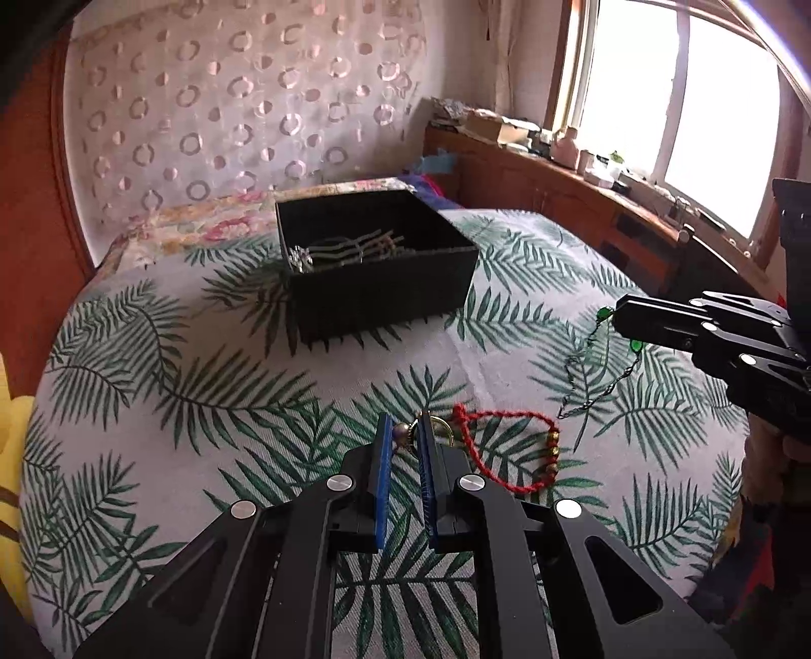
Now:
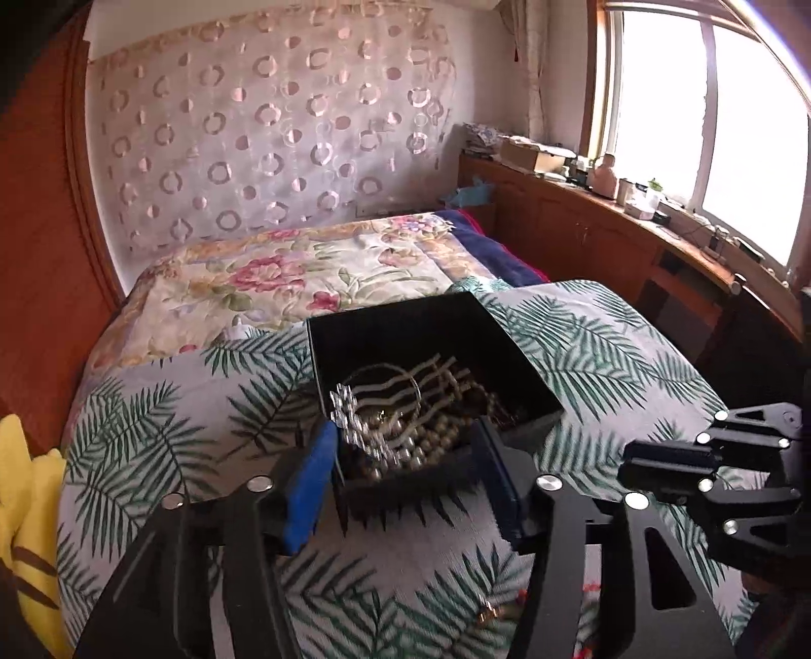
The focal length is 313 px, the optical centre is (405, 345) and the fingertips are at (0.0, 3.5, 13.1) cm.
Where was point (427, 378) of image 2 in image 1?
[369, 243]
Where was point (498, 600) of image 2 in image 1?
[434, 415]
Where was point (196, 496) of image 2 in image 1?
[166, 346]
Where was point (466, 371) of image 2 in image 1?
[402, 238]
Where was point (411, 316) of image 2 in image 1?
[362, 202]
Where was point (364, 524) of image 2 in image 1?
[309, 347]
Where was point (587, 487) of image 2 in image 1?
[516, 336]
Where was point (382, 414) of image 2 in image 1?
[331, 264]
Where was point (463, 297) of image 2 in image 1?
[403, 192]
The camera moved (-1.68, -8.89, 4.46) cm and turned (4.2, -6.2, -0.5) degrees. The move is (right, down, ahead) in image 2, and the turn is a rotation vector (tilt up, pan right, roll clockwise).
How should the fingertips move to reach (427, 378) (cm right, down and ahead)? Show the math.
In image 1: (369, 243)
Lens distortion: small
Without the rotation = (369, 243) rotated by (-4.2, 6.2, 0.5) degrees = (404, 268)
Disparity in y = 268 - 378 = -110 px
Pixels from centre = 268 - 345 = -77 px
Depth = (focal length · move down - pixels from centre · move ahead) / disparity = (313 · (-8.89) - (-77) · 4.46) / (-110) = (-2782.57 - (-343.42)) / (-110) = -2439.15 / (-110) = 22.2 cm
Right of the camera = (x - centre x) · depth / focal length = (427 - 405) · 22.2 / 313 = 1.6 cm
Down from the camera = (y - centre y) · depth / focal length = (378 - 345) · 22.2 / 313 = 2.3 cm
Offset = (right, down, depth) - fingertips = (1.6, 2.3, 22.2) - (0.0, 3.5, 13.1) = (1.6, -1.2, 9.1) cm
Between the fingers? no
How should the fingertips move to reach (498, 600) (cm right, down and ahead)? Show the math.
In image 1: (434, 415)
Lens distortion: too large to triangulate
Depth ≈ 12.4 cm
Right of the camera ≈ 5.2 cm
Down from the camera ≈ 14.2 cm
Offset = (right, down, depth) - fingertips = (5.2, 14.2, 12.4) - (0.0, 3.5, 13.1) = (5.2, 10.7, -0.7) cm
Between the fingers? no
